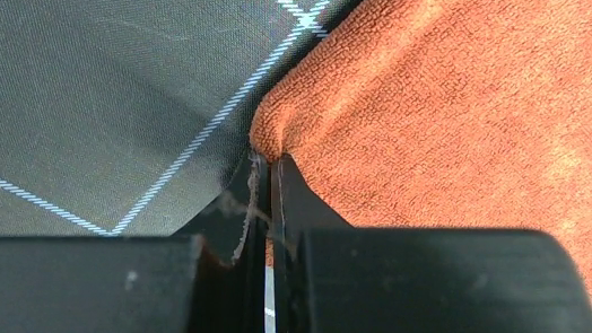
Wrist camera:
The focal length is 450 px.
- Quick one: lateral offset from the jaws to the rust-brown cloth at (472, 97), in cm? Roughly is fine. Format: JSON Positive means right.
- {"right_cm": 7}
